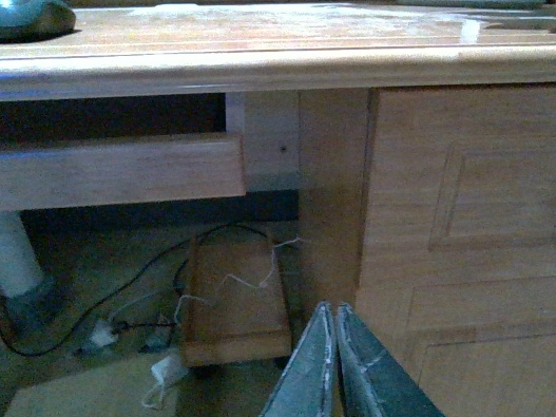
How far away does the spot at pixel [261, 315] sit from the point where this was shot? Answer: 103.5 centimetres.
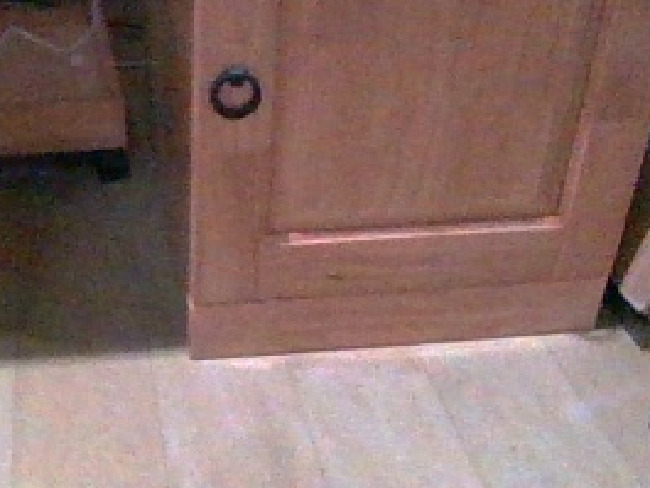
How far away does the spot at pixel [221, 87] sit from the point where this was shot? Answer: 78.1 centimetres.
